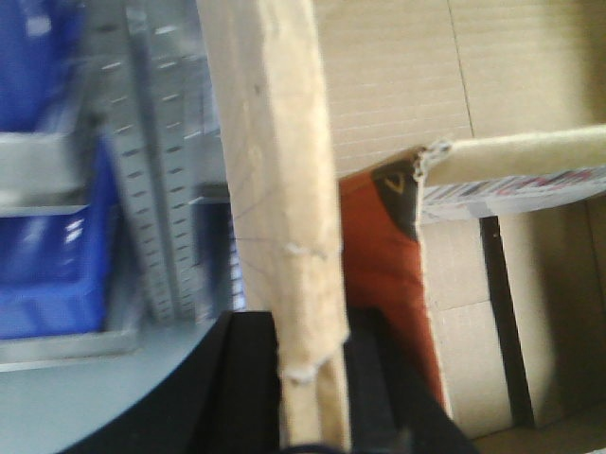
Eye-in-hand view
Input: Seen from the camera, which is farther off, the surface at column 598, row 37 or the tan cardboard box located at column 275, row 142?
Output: I think the surface at column 598, row 37.
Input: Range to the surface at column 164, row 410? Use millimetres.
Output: That's 72 millimetres.
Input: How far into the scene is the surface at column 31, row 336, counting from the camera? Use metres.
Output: Looks like 0.884 metres.
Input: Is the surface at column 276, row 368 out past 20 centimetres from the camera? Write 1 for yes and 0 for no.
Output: 0
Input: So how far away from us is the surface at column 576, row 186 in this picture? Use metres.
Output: Depth: 0.203 metres.
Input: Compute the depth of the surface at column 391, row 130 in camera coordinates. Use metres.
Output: Close to 0.281 metres.
